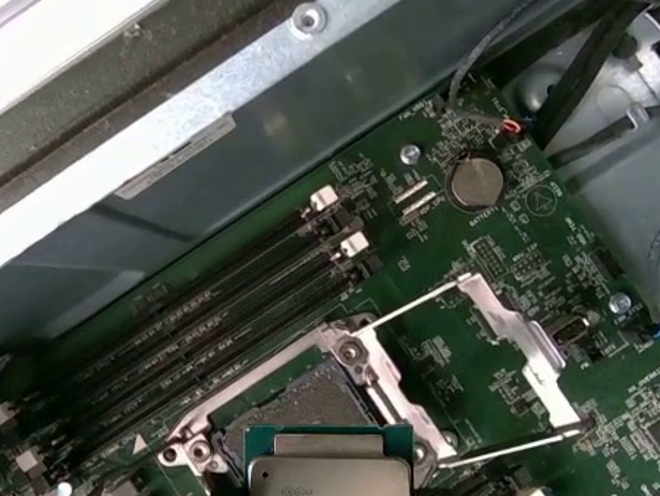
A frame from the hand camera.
1. From where this photo was taken, how far away is the surface at (131, 460)? I need it in cm. No need to be exact.
22
2. Length of the straight line joining the surface at (500, 55) and the surface at (320, 352)? I need it in cm. No need to be exact.
15
3. The surface at (643, 185) to the surface at (489, 5), how far? I need it in cm. No need to be exact.
12
4. How far off is the surface at (500, 55) from whoever took this picture? I need it in cm. No need to be exact.
25
5. The surface at (320, 352) and the surface at (489, 5): which of them is farther from the lens?
surface at (320, 352)
6. Please tell me the depth of the surface at (643, 185) as seen from the camera. I need it in cm. No need to be exact.
25
7. Please compute the straight-line distance between the surface at (612, 256) and the surface at (195, 464). I need it in cm. No need to be exact.
18
8. Along the viewing direction, how far away is the surface at (195, 464)? I need it in cm. No need to be exact.
22
